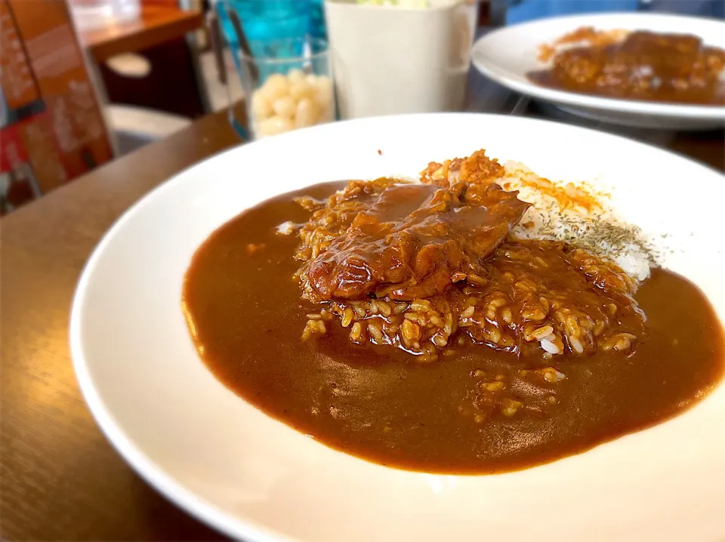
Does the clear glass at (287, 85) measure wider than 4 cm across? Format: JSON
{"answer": true}

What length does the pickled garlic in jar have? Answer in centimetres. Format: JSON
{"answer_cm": 5.5}

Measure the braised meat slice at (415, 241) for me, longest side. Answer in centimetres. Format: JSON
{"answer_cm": 11.0}

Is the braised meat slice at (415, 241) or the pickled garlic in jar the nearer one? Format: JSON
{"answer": "braised meat slice"}

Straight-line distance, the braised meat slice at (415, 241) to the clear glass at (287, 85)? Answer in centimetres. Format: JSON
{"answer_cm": 18.7}

